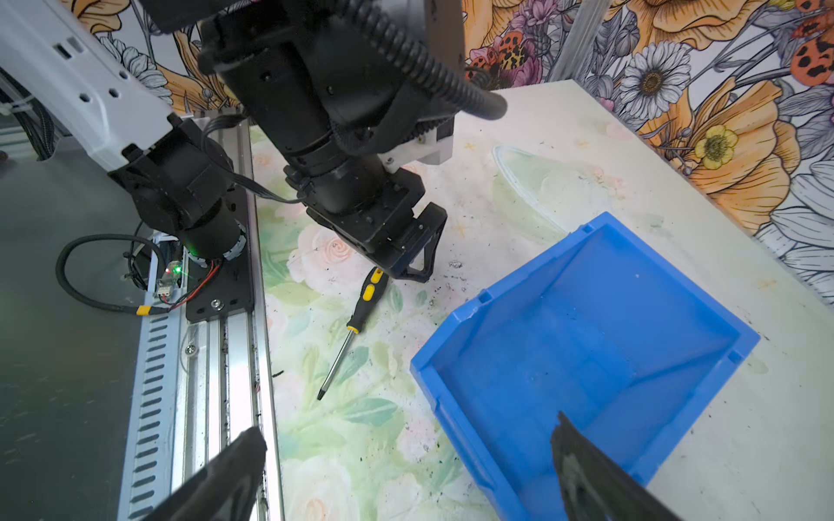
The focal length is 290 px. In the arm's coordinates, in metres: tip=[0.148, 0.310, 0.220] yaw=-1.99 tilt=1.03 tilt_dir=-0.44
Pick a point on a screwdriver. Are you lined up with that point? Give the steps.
Screwdriver: pixel (375, 285)
Spot straight below the gripper: (396, 461)
Offset right in the picture: about -0.028 m
Offset up in the picture: about 0.165 m
Picture right, in the arm's axes = (cos(yaw), sin(yaw)) = (cos(-1.99), sin(-1.99)) = (-0.407, -0.913)
Picture up, in the arm's axes = (-sin(yaw), cos(yaw)) = (0.913, -0.407)
Move = offset right * picture right + offset up * picture up = -0.028 * (-0.407, -0.913) + 0.165 * (0.913, -0.407) = (0.162, -0.042) m
New position = tip + move = (0.148, 0.310) + (0.162, -0.042) = (0.310, 0.268) m
Distance to move = sqrt(0.162^2 + (-0.042)^2) = 0.167 m
Lined up (within 0.02 m)? 0.167 >= 0.02, so no
